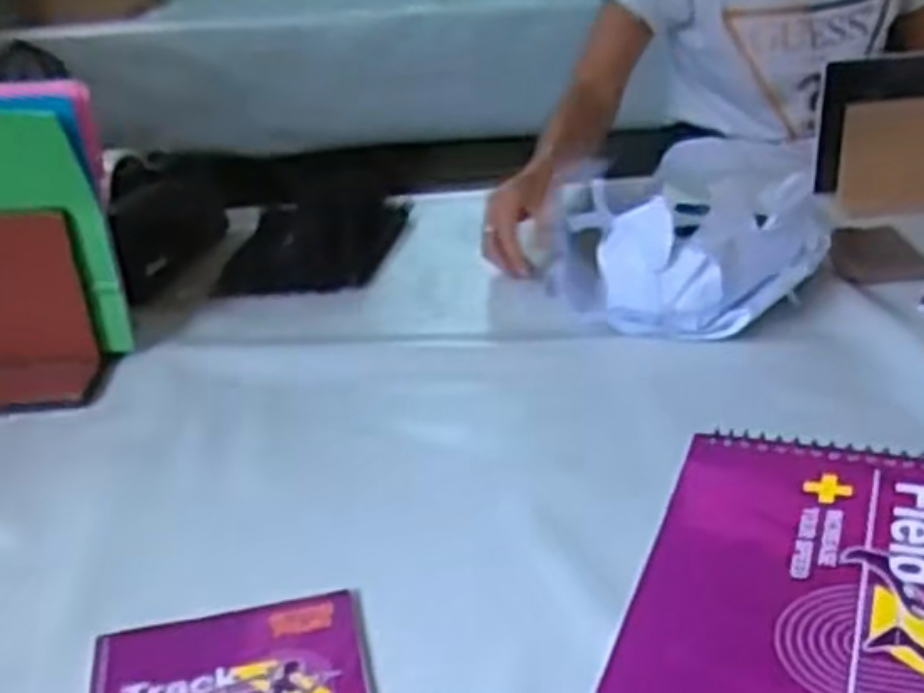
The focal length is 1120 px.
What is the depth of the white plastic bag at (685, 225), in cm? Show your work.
Edge pixels: (542, 238), (830, 238)
Physical size ~ 25.8 cm
Size in pixels = 830 - 542 = 288 px
Depth = focal length * physical size / size in pixels = 1120 * 25.8 / 288 = 100.3 cm
